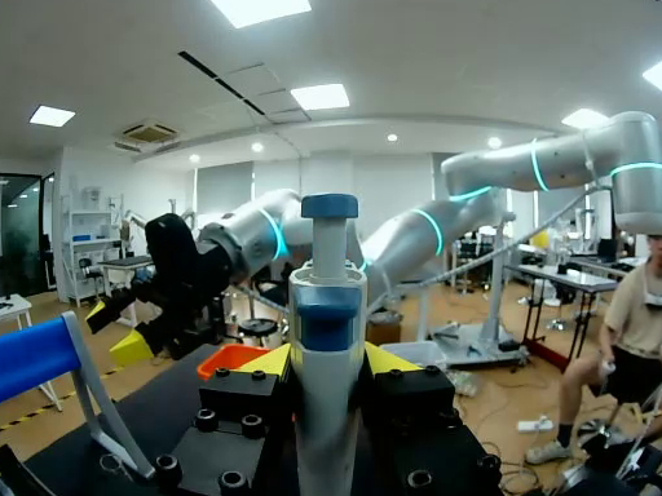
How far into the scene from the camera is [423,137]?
13.202 ft

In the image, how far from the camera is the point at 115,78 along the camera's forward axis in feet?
5.349

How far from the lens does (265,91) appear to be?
2654mm

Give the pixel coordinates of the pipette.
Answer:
(325, 348)

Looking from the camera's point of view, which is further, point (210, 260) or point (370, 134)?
point (370, 134)

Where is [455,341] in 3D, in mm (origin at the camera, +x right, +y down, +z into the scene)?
(1083, 815, 2113)

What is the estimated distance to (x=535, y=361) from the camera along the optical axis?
1707 millimetres

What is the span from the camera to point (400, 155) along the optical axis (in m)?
5.034

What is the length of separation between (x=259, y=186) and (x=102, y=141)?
339.1 centimetres

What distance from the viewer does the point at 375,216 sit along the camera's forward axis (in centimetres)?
518.2

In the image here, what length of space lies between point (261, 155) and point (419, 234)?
5315 mm

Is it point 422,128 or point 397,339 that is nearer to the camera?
point 397,339

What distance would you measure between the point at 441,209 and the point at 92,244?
4.959 m

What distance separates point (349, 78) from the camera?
2443 millimetres

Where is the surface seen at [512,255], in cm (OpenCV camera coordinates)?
(318.7, 13.9, 406.4)

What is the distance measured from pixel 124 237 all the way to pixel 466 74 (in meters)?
3.918

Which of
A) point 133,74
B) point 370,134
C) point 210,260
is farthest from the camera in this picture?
point 370,134

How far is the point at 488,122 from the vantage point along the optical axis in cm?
314.6
